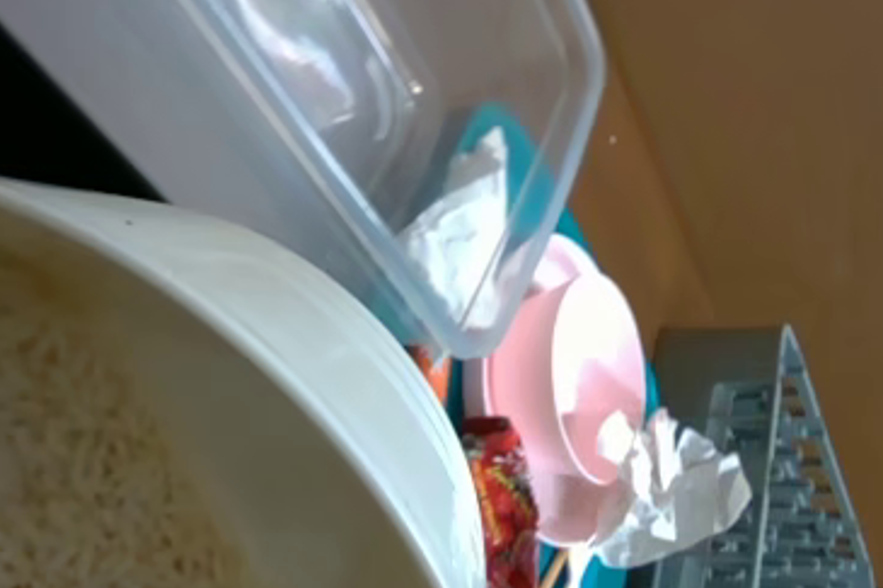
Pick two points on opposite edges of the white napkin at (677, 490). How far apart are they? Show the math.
Actual size: about 8.2 cm
Edge pixels: (612, 486), (752, 496)
Size in the image = sqrt((752 - 612)^2 + (496 - 486)^2) = 140 px
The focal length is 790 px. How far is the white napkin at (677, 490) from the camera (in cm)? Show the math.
Depth = focal length * actual size / size in the image = 790 * 8.2 / 140 = 46.3 cm
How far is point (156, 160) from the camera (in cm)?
27.2
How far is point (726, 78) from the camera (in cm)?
61.4
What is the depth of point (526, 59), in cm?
35.7
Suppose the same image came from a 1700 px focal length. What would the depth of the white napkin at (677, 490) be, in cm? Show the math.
Depth = focal length * actual size / size in the image = 1700 * 8.2 / 140 = 99.6 cm
